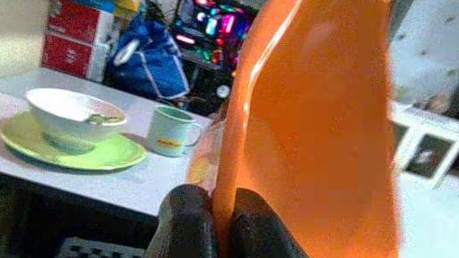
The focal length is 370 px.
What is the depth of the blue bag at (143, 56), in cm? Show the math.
Physical span ≈ 23.7 cm
Endpoints: (118, 44), (185, 77)
Span in the image = √((185 - 118)² + (77 - 44)²) = 75 px
Distance from the camera = focal length × physical span / span in the image = 370 × 23.7 / 75 = 116.9 cm
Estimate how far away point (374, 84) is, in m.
0.174
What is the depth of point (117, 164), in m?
0.545
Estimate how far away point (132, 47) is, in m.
1.132
